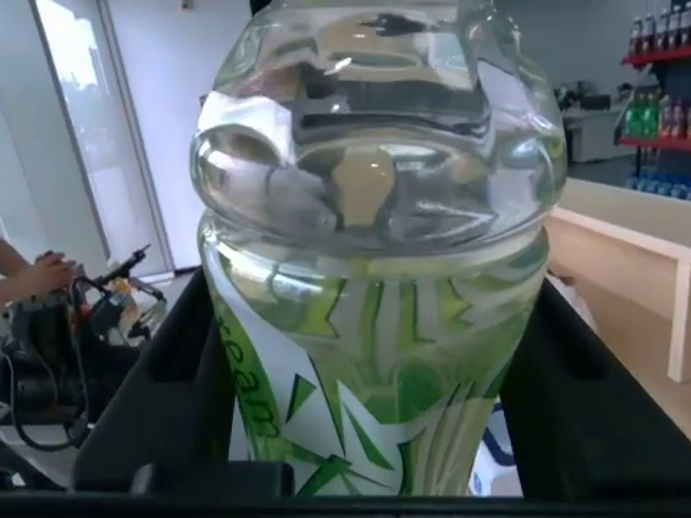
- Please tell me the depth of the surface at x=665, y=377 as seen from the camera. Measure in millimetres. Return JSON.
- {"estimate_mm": 595}
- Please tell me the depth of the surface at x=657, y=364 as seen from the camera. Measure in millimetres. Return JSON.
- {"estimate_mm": 624}
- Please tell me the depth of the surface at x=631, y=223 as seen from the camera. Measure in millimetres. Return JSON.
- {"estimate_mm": 638}
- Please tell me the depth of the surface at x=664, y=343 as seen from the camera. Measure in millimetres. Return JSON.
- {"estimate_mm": 664}
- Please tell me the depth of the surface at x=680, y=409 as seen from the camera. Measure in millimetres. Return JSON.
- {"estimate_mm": 544}
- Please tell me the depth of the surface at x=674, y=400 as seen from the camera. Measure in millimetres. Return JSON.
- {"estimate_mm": 557}
